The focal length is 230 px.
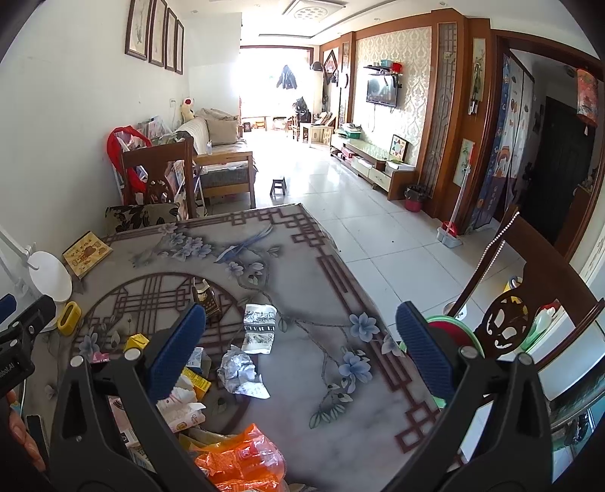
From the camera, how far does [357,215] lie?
2251mm

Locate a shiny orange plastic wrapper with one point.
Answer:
(242, 458)

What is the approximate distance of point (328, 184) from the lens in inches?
113.22

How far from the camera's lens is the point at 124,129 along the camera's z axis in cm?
87.8

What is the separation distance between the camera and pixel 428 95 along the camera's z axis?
1.89 m

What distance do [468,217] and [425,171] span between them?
72.6 centimetres

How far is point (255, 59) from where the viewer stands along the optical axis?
3825 millimetres

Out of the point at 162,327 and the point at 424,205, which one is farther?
the point at 424,205

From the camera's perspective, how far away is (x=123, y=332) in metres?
0.34

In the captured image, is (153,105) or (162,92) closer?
(153,105)

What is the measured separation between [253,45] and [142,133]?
14.001ft

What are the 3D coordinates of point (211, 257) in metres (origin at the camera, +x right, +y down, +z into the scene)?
(-0.222, 0.048, 0.545)

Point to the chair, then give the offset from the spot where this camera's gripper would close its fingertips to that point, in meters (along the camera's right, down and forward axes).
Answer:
(157, 174), offset (-0.672, -0.332, 0.782)

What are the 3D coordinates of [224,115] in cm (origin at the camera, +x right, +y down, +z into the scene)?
(-118.1, -190.3, 312.0)

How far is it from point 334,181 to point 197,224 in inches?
99.08

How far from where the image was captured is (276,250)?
0.58 meters

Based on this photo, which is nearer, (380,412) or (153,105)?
(380,412)

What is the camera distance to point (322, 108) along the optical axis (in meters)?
4.55

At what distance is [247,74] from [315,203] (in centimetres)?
371.1
